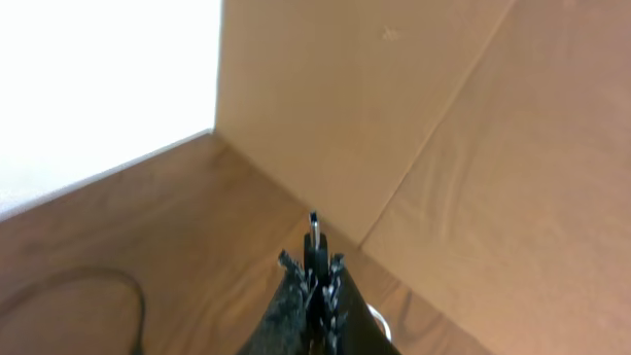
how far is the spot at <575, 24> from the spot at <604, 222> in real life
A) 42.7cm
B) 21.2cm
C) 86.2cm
B)
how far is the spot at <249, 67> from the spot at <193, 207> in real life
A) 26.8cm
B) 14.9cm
A)
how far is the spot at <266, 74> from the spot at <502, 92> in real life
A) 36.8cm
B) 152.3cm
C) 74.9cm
A)
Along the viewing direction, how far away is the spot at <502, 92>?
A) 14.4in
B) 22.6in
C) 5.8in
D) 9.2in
A)
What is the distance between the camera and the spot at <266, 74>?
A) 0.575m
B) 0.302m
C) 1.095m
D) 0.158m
A)
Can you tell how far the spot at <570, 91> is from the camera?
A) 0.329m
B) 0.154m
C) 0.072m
A)
